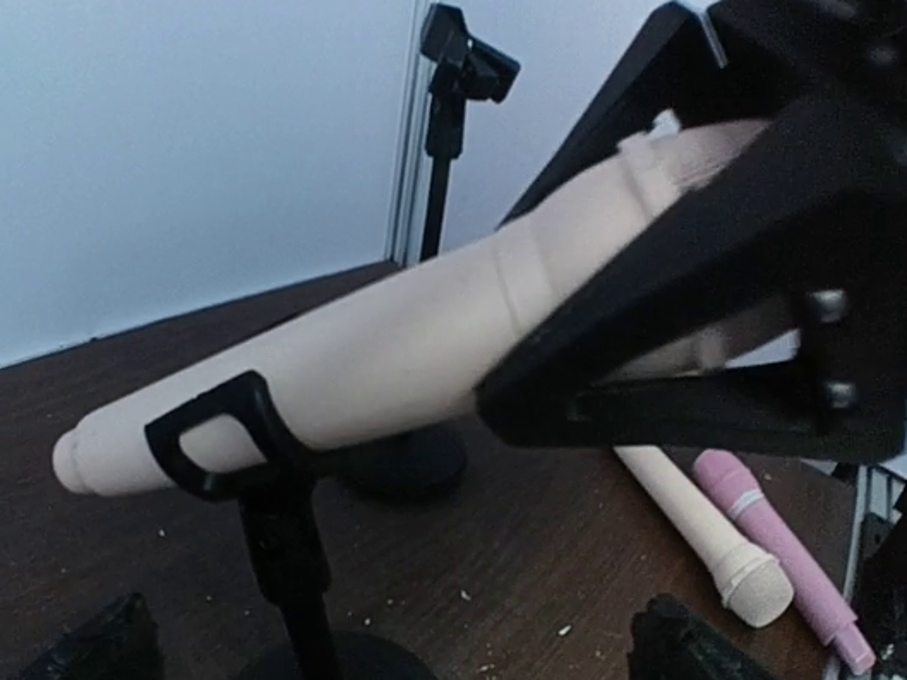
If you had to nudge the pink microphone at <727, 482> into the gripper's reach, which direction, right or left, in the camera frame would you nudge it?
left
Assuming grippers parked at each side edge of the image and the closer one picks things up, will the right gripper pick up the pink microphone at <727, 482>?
yes
